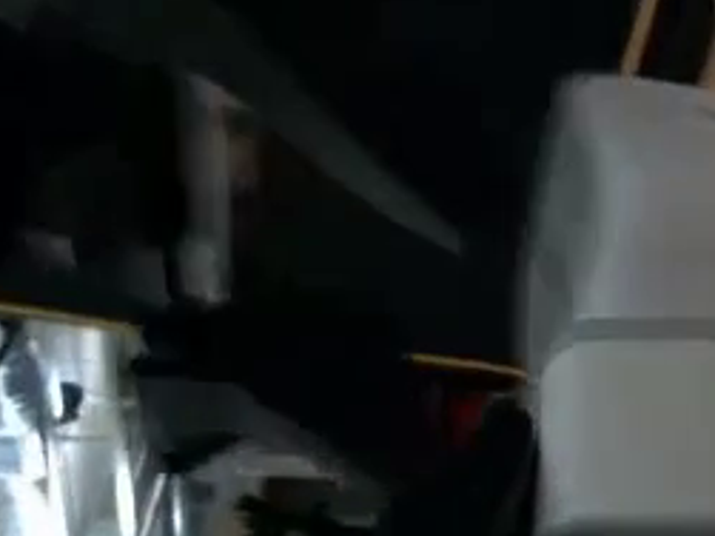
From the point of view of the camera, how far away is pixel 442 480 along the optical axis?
8.4 centimetres

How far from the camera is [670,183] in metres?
0.14

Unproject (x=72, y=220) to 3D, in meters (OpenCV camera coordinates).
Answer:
(-0.055, -0.009, 0.202)

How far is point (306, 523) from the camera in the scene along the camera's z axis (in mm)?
3331

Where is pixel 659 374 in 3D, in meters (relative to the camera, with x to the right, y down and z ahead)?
(0.031, 0.011, 0.091)

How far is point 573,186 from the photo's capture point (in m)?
0.15

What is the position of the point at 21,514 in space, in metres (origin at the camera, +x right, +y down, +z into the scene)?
(-1.434, 1.091, 4.479)

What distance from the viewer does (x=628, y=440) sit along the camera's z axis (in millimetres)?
82

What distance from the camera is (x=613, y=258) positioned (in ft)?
0.45

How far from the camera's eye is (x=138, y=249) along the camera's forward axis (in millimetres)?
206

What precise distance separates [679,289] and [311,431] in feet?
0.28

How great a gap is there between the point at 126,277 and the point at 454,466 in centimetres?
13.5

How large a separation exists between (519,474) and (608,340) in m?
0.02

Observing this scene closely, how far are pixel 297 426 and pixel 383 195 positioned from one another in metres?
0.06

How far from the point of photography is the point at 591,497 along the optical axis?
2.96 inches

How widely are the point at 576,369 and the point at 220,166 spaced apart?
0.12 meters

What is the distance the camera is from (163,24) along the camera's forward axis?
153 millimetres
